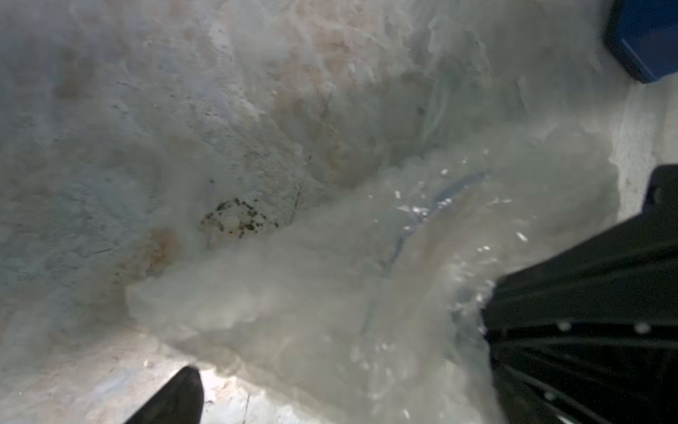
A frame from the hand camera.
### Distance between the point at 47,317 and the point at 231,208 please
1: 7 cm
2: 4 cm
1

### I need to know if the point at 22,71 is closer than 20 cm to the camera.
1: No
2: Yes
2

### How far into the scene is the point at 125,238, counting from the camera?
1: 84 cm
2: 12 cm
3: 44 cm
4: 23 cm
2

